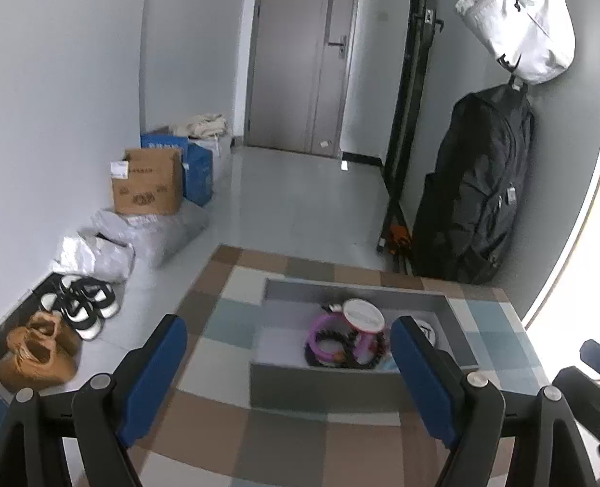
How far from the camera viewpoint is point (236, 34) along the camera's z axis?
6.138 ft

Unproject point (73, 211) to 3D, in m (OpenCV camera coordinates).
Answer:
(-0.796, -0.112, 0.822)

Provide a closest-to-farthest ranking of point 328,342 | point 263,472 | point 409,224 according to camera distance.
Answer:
point 263,472 < point 328,342 < point 409,224

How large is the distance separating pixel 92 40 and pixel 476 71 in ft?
4.19

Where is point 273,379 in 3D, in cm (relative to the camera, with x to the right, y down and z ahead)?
(-1.7, 9.3, 18.8)

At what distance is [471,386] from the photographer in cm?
6.6

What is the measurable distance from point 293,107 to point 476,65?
5.989 ft

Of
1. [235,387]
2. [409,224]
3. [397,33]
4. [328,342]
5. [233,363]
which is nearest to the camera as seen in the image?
[235,387]

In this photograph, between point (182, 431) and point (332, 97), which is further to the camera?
point (332, 97)

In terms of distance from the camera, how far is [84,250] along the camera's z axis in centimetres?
80.1

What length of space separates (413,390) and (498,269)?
1.965 ft

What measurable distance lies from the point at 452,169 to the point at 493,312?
0.32m

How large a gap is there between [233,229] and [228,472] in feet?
3.84

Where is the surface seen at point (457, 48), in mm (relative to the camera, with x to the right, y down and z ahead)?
(603, -730, 824)

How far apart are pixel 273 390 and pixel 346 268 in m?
0.23

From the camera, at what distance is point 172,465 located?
0.15 meters

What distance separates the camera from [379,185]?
81.00 inches

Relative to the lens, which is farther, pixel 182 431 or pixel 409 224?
pixel 409 224

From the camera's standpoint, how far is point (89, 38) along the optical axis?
0.63 m

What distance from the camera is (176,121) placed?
1.46 m

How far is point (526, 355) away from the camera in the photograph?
0.885 feet

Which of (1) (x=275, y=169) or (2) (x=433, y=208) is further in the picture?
(1) (x=275, y=169)

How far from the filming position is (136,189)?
971 millimetres
